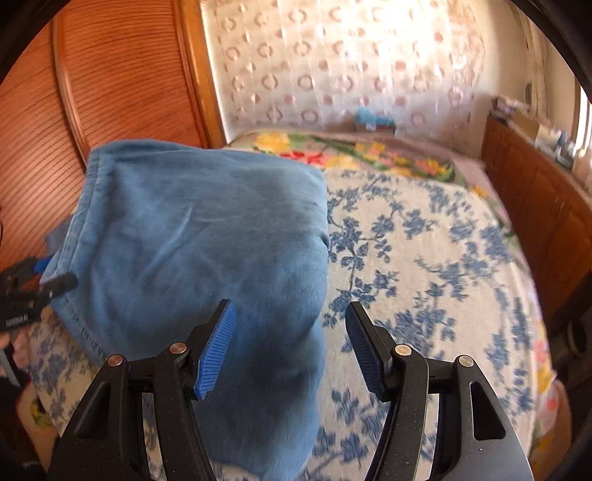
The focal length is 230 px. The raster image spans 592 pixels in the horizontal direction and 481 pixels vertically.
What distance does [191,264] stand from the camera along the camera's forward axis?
14.5 cm

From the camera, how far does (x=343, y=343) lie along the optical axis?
0.478ft

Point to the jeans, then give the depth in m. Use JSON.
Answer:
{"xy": [204, 241], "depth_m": 0.156}

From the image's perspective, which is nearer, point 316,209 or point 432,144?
point 316,209

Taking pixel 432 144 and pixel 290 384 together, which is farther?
pixel 432 144

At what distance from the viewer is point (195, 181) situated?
0.195 m

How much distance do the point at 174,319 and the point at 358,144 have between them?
45.44 inches

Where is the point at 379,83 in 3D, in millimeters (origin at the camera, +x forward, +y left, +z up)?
(1356, -708, 1270)

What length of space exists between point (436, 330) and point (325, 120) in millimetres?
1959

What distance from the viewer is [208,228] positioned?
16.4 centimetres

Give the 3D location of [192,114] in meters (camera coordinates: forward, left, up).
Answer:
(1.020, 0.533, 0.720)

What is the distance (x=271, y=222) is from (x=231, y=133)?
2293 mm

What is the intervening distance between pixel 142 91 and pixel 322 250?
1088 millimetres

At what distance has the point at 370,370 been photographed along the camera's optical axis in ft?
0.245

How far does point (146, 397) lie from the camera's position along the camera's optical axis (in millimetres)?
101

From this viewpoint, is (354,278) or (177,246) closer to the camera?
(177,246)

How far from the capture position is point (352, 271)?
18.8cm

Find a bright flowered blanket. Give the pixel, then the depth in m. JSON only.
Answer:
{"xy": [370, 155], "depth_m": 0.958}

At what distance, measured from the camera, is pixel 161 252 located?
0.509 ft
